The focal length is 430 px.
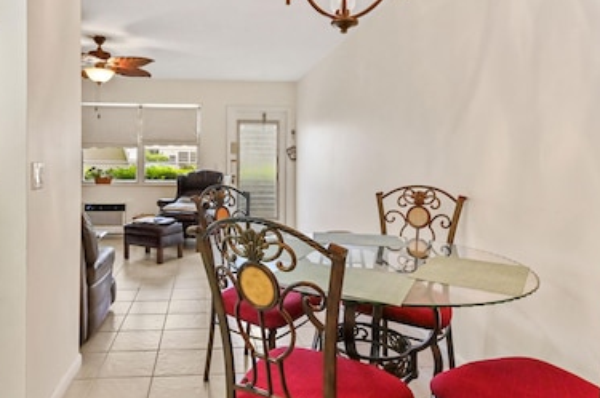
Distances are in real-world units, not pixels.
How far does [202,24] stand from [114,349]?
2.81m

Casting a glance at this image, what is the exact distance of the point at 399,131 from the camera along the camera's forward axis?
326 centimetres

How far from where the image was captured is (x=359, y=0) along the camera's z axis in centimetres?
339

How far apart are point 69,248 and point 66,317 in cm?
36

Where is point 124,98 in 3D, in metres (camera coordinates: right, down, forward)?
(-2.71, -1.54, 6.11)

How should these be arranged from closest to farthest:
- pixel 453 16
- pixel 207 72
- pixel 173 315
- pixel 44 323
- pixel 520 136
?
1. pixel 44 323
2. pixel 520 136
3. pixel 453 16
4. pixel 173 315
5. pixel 207 72

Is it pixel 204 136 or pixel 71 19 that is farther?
pixel 204 136

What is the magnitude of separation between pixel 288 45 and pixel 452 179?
2.65m

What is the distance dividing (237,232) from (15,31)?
3.97ft

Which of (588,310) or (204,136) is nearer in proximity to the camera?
(588,310)

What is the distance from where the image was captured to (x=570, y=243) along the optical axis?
1.91m

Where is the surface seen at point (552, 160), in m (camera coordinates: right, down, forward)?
(1.02, -0.17, 1.97)

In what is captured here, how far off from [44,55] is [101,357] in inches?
70.5

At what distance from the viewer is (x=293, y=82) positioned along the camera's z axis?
6.64 m

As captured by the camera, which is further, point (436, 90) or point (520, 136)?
point (436, 90)

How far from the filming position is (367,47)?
376cm

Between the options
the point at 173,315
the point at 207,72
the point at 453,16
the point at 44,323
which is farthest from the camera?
the point at 207,72

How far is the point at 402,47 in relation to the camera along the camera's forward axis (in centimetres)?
314

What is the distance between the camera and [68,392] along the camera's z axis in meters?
2.08

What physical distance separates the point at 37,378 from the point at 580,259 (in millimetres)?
2281

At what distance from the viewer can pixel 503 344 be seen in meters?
2.29

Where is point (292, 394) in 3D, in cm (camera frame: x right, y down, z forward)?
(-4, 58, 132)

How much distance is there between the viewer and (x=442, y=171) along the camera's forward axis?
2736 mm
